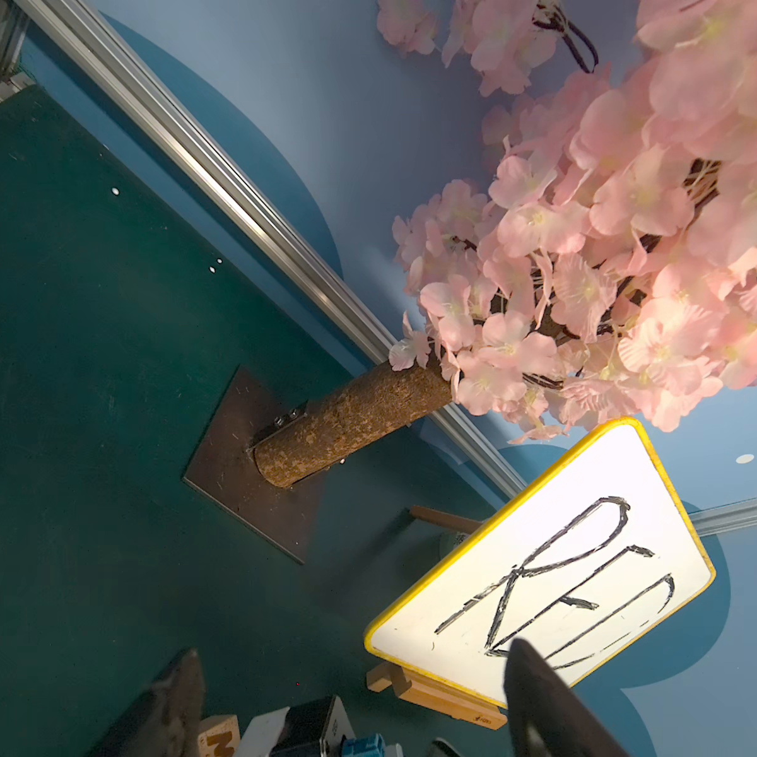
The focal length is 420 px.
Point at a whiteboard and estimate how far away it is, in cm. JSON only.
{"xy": [589, 558], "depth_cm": 38.5}
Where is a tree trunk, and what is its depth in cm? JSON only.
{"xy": [387, 398], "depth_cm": 32.1}
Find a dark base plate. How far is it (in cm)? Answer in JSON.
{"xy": [278, 511], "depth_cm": 40.2}
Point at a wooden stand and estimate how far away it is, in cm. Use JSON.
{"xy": [417, 689], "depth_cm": 38.1}
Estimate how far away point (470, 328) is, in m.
0.245
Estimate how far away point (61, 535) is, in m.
0.267
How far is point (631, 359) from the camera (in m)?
0.202
